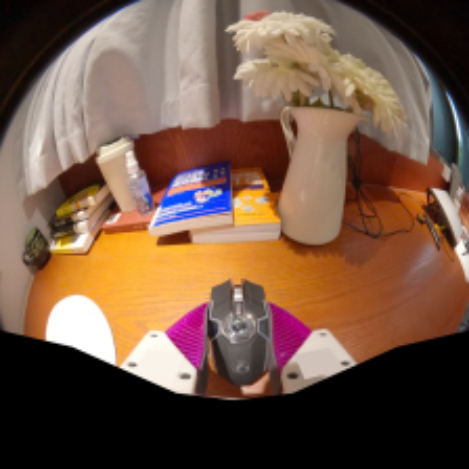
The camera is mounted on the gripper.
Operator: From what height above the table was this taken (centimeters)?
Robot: It's 22.6 cm up.
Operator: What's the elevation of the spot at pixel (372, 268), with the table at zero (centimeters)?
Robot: Its height is 0.0 cm.
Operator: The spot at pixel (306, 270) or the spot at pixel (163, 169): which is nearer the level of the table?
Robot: It's the spot at pixel (306, 270).
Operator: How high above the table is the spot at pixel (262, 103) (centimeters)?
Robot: Its height is 21.3 cm.
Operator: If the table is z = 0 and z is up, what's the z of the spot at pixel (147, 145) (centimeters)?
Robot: It's 14.0 cm up.
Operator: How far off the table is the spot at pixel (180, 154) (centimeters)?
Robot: It's 9.7 cm up.
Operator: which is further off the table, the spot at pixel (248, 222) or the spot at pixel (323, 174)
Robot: It's the spot at pixel (323, 174).
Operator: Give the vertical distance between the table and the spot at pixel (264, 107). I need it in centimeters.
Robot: Its height is 20.6 cm.
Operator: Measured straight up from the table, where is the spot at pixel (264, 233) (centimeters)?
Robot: Its height is 1.5 cm.
